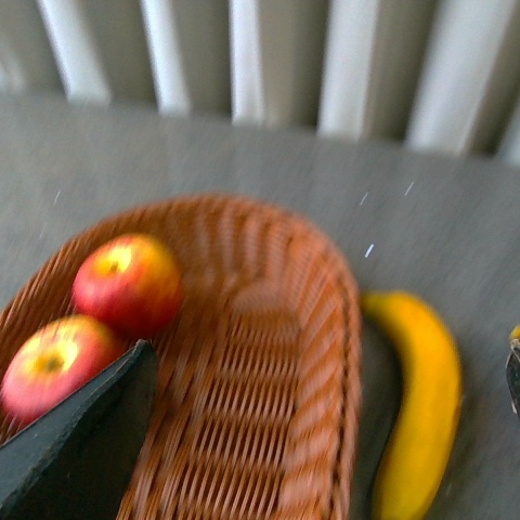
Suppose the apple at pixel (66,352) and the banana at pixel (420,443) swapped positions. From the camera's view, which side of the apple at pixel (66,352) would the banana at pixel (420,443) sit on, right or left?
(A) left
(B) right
A

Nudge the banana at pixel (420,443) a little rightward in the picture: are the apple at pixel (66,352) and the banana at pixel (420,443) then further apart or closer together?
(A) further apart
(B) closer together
A

